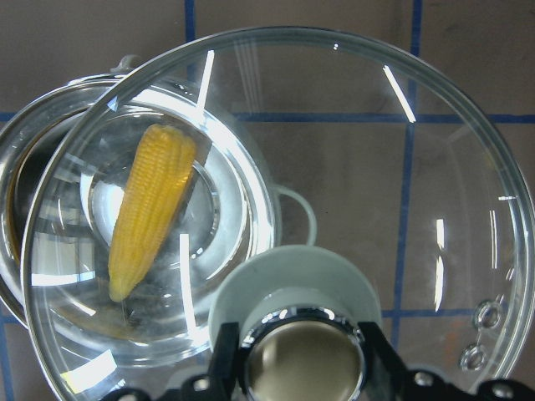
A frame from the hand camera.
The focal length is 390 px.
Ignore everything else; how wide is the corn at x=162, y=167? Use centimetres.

4.5 cm

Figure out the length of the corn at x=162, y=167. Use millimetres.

It's 157 mm long.

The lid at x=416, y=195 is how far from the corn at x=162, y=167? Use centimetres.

Around 28.7 cm.

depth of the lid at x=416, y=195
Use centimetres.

It's about 44.8 cm away.

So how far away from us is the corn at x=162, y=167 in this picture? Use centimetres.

Close to 33.3 cm.

